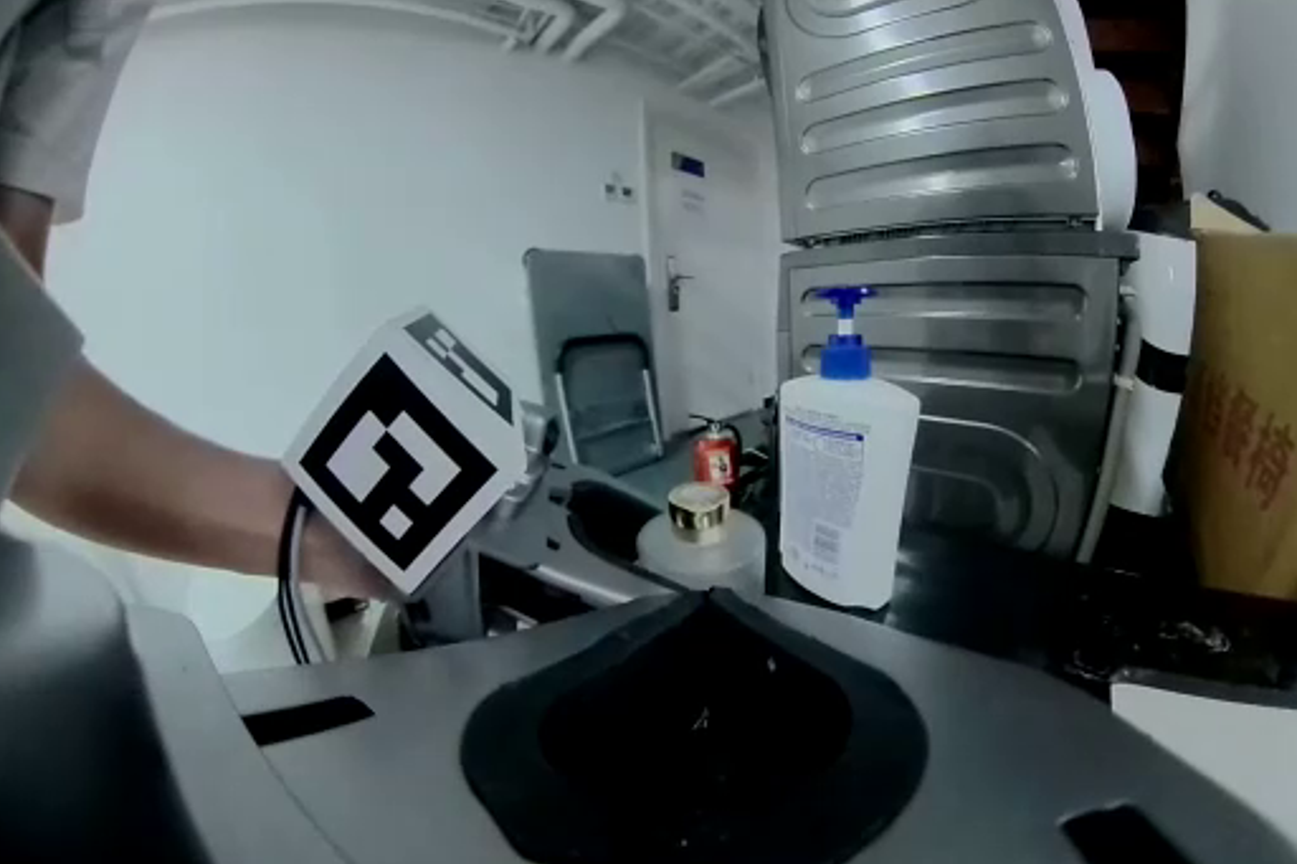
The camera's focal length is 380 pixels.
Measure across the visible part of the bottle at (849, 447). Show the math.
Physical size: about 7.9 cm
Edge pixels: (781, 447), (913, 447)
Size in the image = 913 - 781 = 132 px
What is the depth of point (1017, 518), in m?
0.433
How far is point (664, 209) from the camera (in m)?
2.126
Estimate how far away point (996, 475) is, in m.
0.445
